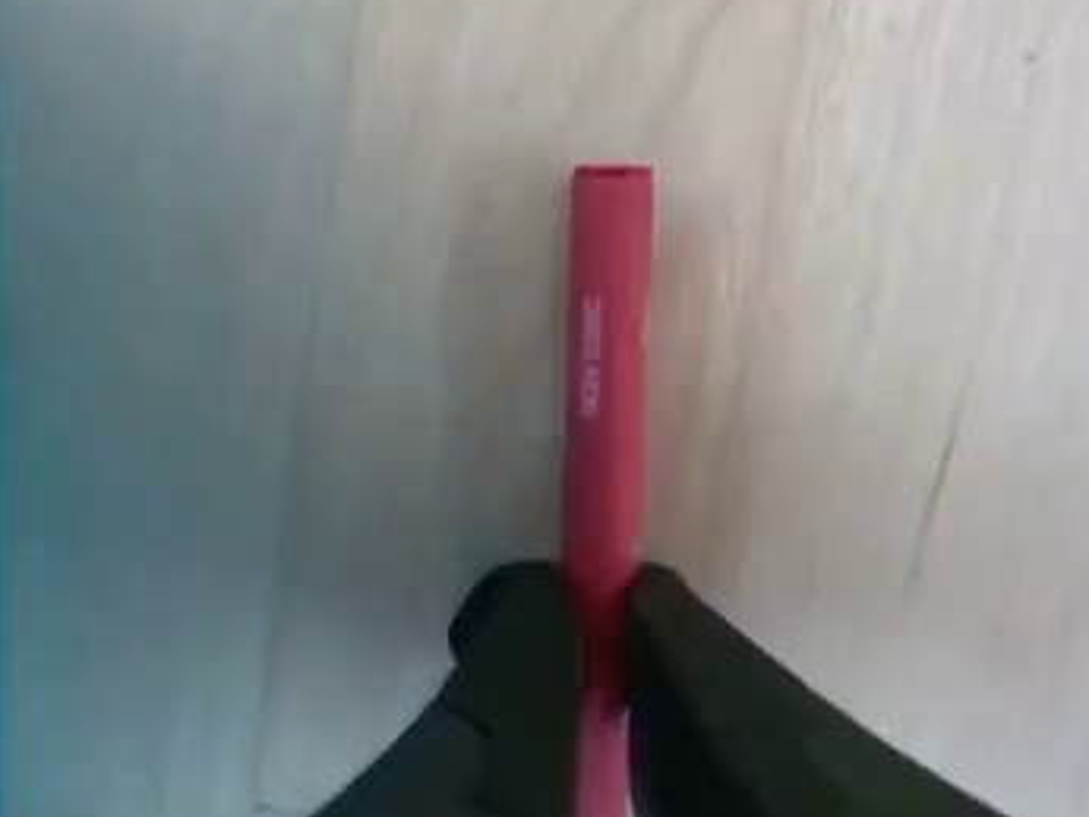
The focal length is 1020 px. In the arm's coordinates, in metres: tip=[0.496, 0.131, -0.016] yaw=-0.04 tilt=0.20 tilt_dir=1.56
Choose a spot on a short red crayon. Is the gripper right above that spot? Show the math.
Short red crayon: pixel (601, 354)
Where the gripper would land: (594, 612)
Offset right in the picture ≈ -0.001 m
Offset up in the picture ≈ 0.029 m
Picture right, in the arm's axes = (cos(yaw), sin(yaw)) = (cos(-0.04), sin(-0.04)) = (0.999, -0.040)
Picture up, in the arm's axes = (-sin(yaw), cos(yaw)) = (0.040, 0.999)
Move = offset right × picture right + offset up × picture up = -0.001 × (0.999, -0.040) + 0.029 × (0.040, 0.999) = (0.000, 0.029) m
Goal = tip + move = (0.496, 0.131) + (0.000, 0.029) = (0.496, 0.160) m
Length of the move = √(0.000² + 0.029²) = 0.029 m
Lined up (within 0.02 m)? 0.029 ≥ 0.02, so no
